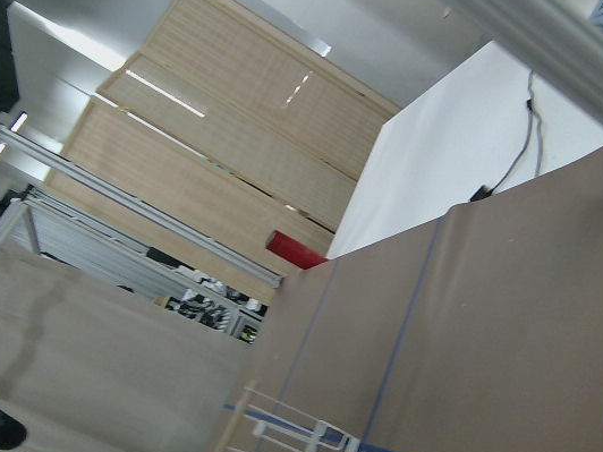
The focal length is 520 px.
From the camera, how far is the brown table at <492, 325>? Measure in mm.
Looks like 655 mm.
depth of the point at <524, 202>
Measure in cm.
Maybe 72.3 cm.
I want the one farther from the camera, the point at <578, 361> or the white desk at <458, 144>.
The white desk at <458, 144> is further away.
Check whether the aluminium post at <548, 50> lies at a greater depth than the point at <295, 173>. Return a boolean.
False
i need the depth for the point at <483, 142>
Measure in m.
Maybe 1.144 m.
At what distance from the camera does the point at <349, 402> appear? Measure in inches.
It's roughly 34.5 in from the lens.
